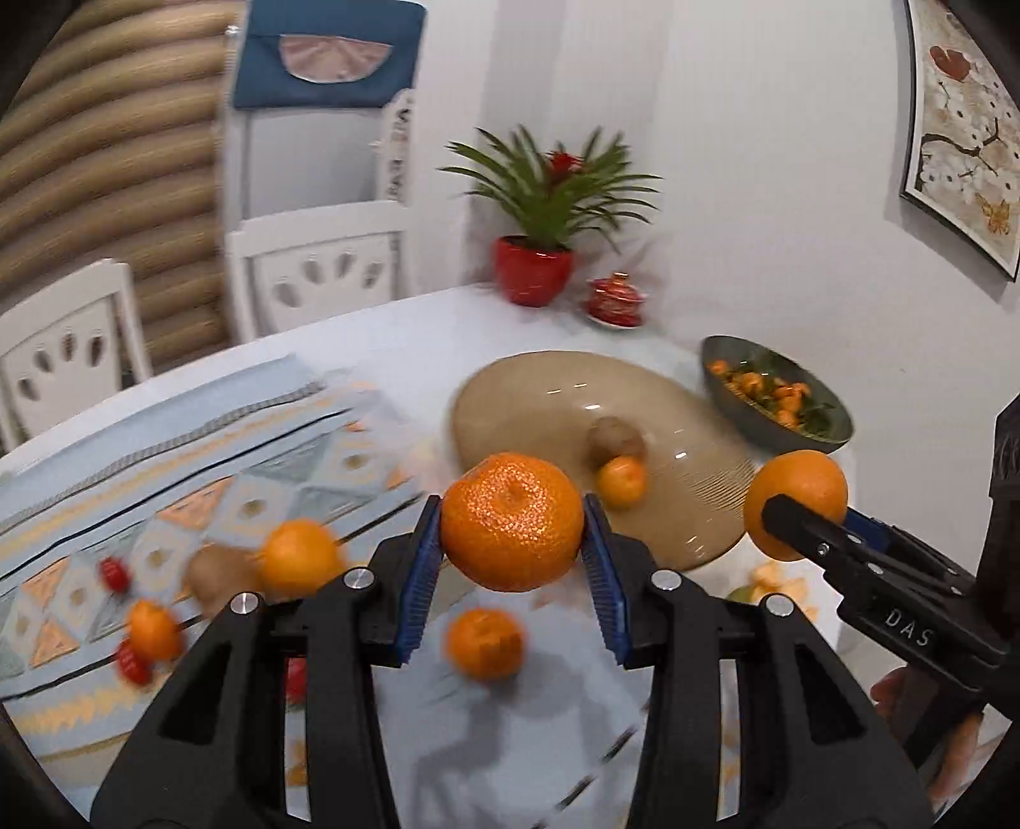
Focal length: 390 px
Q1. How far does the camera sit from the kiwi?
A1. about 35.6 cm

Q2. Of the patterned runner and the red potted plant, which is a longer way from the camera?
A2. the red potted plant

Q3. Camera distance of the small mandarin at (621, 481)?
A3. about 32.5 cm

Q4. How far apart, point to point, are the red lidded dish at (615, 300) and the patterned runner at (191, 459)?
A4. about 63.8 cm

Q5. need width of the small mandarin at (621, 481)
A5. about 4.7 cm

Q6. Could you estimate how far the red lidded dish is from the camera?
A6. about 63.4 cm

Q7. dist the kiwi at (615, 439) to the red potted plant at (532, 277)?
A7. about 40.7 cm

